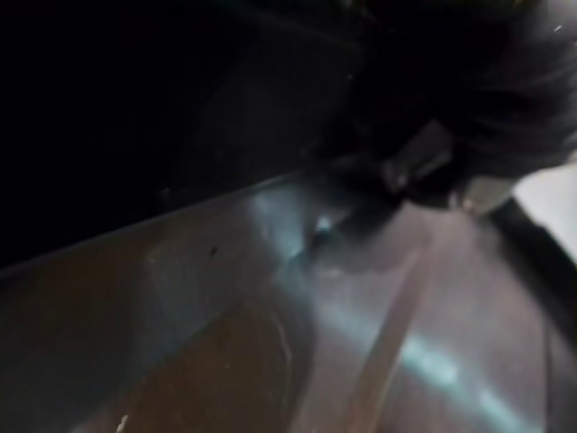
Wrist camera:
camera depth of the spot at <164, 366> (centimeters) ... 7.6
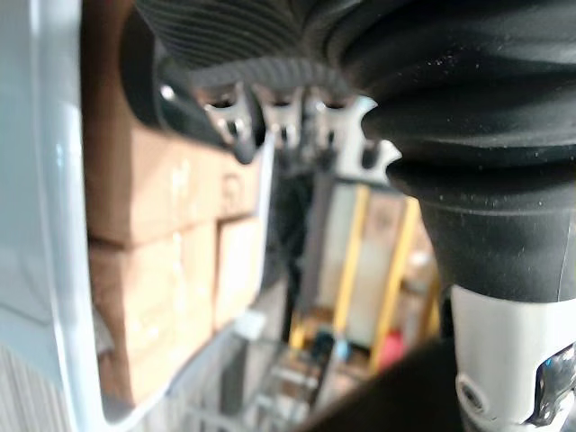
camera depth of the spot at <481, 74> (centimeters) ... 5.2
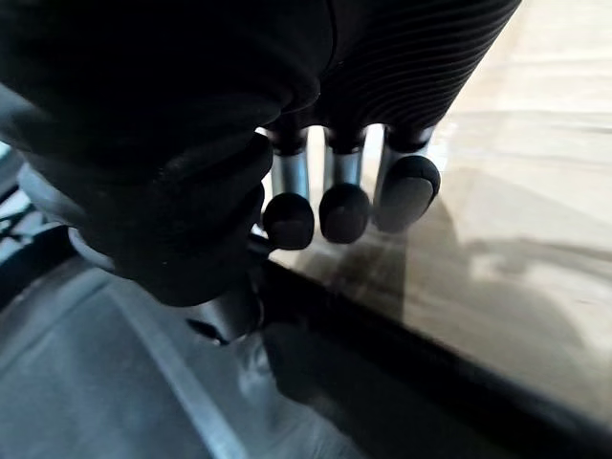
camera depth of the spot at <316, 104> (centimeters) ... 8.8
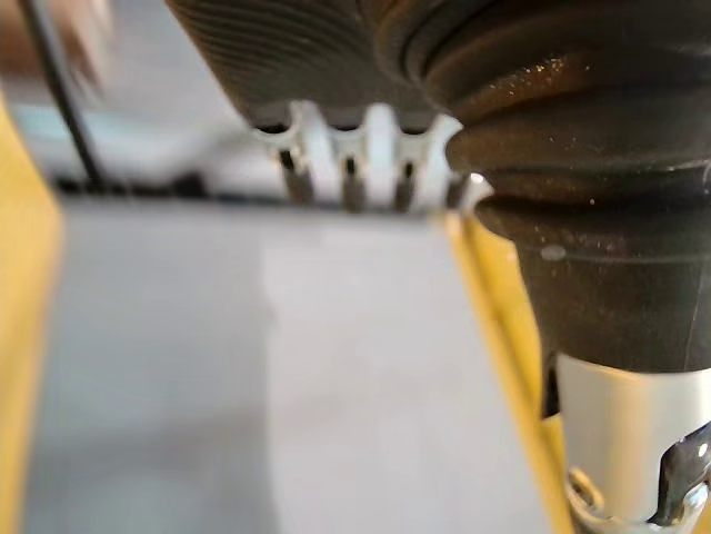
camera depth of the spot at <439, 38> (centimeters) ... 6.3
